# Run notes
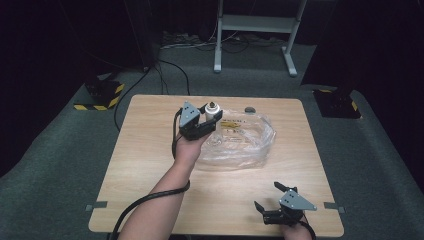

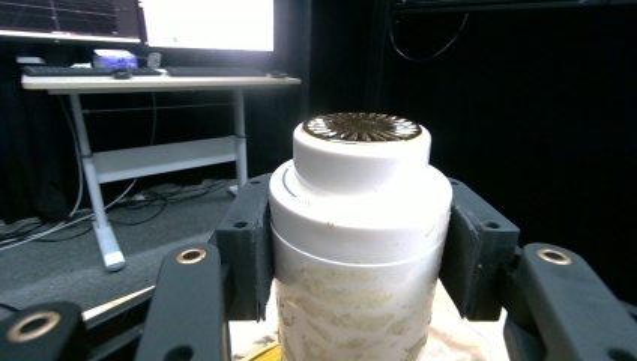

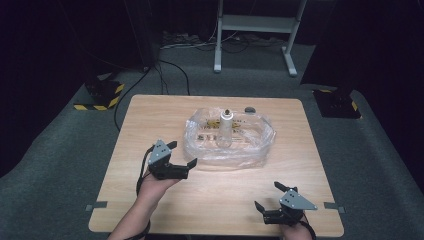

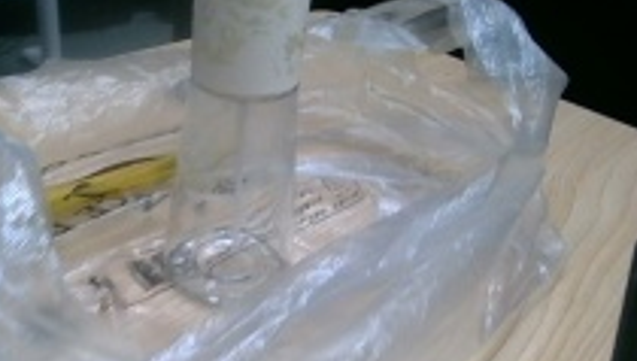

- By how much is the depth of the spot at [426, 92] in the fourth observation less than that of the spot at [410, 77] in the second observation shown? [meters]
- 0.92 m.
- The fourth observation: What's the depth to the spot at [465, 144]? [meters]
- ~0.42 m.
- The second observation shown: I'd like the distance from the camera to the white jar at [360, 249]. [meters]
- ~0.07 m.
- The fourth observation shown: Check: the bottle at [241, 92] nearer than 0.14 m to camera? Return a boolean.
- False
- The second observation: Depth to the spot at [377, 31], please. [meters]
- ~1.34 m.
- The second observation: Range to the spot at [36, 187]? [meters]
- ~1.59 m.
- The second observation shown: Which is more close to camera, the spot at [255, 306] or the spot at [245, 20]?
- The spot at [255, 306].
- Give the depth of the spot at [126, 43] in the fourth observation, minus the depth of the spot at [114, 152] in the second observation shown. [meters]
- 0.67 m.
